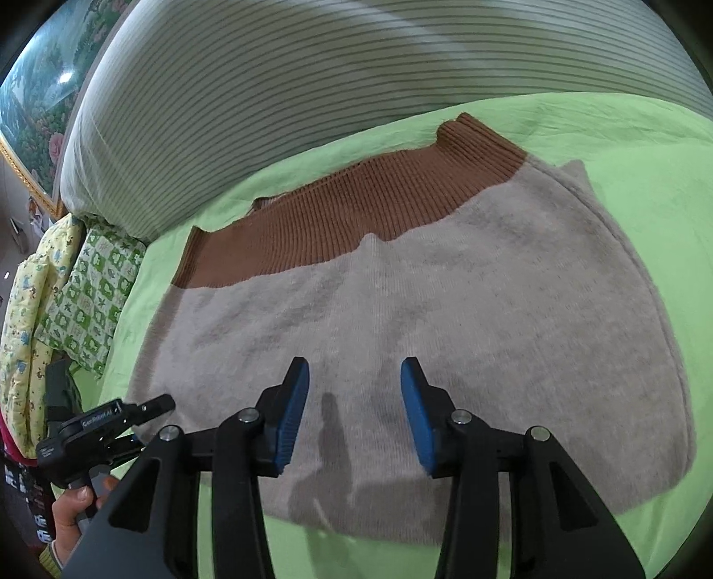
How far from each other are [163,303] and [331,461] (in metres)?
0.281

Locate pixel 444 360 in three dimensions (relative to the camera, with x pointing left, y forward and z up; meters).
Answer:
(-0.054, 0.153, -0.039)

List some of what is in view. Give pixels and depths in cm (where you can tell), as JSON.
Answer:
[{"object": "brown ribbed band", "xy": [357, 214]}, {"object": "green bedsheet", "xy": [646, 147]}, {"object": "small grey knit garment", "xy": [445, 311], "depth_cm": 16.5}]

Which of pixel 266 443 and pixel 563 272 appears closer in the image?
pixel 266 443

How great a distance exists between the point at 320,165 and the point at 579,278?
0.829 ft

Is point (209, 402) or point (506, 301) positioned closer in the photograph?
point (506, 301)

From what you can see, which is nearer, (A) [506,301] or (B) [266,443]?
(B) [266,443]

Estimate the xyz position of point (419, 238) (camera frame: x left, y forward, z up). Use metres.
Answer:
(-0.048, 0.195, 0.042)

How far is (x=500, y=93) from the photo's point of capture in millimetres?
188

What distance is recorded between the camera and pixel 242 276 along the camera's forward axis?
26.0cm

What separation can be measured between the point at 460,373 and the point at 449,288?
2.17 inches

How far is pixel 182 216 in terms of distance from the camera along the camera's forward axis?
36.5cm

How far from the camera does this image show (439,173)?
8.11 inches

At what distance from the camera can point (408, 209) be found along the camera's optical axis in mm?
206

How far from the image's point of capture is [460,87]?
0.193 m

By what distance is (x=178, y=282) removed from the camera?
29.6 cm

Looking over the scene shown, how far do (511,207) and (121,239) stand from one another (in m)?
0.649

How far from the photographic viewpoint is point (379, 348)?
175 mm
